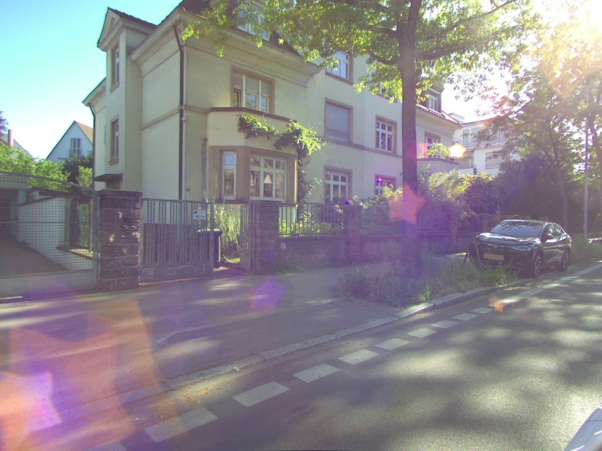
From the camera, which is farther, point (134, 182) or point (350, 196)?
point (350, 196)

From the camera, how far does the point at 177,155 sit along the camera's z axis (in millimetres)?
13639

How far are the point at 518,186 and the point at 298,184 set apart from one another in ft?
59.9

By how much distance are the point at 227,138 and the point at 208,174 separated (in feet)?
4.68

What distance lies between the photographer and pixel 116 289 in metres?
7.03

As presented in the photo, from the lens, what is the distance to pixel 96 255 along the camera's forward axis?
767 cm

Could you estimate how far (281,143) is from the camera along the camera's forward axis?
47.2 feet

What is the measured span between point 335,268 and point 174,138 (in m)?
7.80

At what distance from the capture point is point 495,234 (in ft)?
36.7

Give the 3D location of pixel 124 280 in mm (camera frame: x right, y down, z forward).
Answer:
(-3321, 989, 7129)

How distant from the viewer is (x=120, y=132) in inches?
644

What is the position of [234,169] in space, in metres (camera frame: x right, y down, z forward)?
(-2.38, -1.94, 13.46)

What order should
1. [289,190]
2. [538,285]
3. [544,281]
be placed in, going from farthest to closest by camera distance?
1. [289,190]
2. [544,281]
3. [538,285]

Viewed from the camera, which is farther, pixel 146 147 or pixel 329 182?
pixel 329 182

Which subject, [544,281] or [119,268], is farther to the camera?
[544,281]

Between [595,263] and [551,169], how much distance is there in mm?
16074

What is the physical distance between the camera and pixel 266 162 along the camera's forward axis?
17.3 meters

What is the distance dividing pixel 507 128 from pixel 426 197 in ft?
21.1

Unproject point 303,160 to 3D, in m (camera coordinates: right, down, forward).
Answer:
(0.13, -2.84, 16.86)

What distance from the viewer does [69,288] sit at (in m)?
6.71

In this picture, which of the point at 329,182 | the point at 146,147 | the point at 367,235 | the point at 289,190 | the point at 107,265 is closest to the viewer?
the point at 107,265

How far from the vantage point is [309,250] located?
10.3 meters

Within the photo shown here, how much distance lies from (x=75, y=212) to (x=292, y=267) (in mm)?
5809
